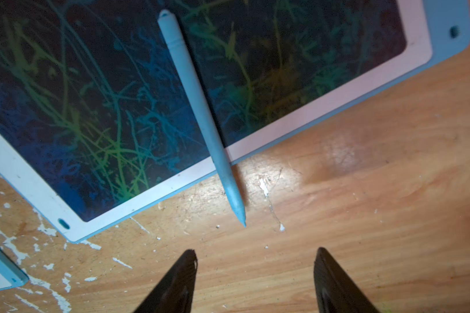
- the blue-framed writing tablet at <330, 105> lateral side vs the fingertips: Right
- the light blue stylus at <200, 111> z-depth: 0.11 m
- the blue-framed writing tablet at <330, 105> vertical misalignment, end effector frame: 0.06 m up
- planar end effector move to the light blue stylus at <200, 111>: 0.03 m left; 0.06 m up
